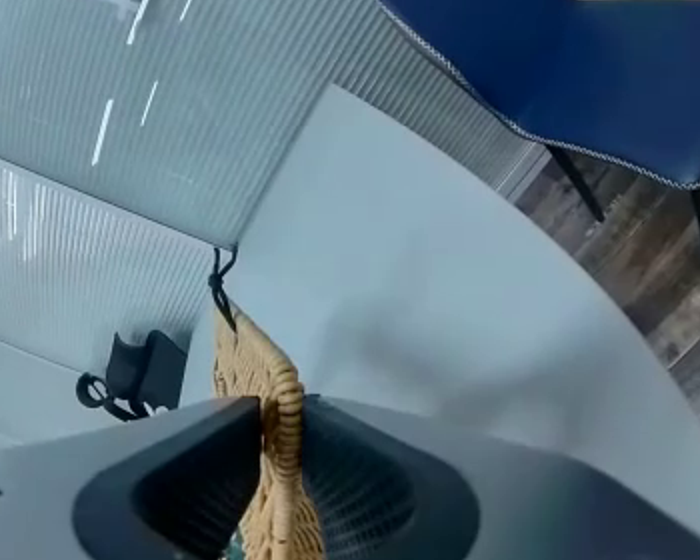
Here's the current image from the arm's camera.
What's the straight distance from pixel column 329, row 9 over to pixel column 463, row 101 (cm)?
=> 43.5
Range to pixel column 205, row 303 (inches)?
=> 39.1
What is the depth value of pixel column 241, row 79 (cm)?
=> 58.3
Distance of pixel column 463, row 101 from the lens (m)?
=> 0.761
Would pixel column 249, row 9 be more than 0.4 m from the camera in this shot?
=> Yes
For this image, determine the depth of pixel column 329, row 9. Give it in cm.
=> 53.3
